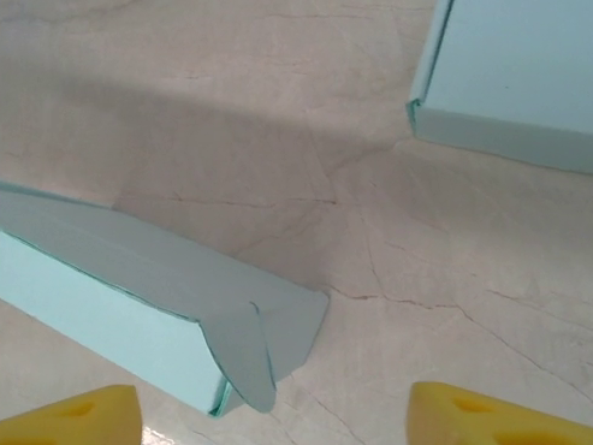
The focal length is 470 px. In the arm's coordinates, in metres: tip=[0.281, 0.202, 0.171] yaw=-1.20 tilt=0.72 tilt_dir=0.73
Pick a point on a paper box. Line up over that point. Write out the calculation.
Paper box: pixel (205, 325)
Going straight down, the gripper lands at: (365, 360)
Error right in the image ≈ -0.026 m
Error up in the image ≈ 0.016 m
Image right, in the arm's axes = (cos(yaw), sin(yaw)) = (cos(-1.20), sin(-1.20)) = (0.362, -0.932)
Image up, in the arm's axes = (-sin(yaw), cos(yaw)) = (0.932, 0.362)
Move = error right × image right + error up × image up = -0.026 × (0.362, -0.932) + 0.016 × (0.932, 0.362) = (0.006, 0.030) m
Goal = tip + move = (0.281, 0.202) + (0.006, 0.030) = (0.287, 0.232) m
Length of the move = √(0.006² + 0.030²) = 0.031 m
Already lined up (within 0.02 m)? 0.031 ≥ 0.02, so no
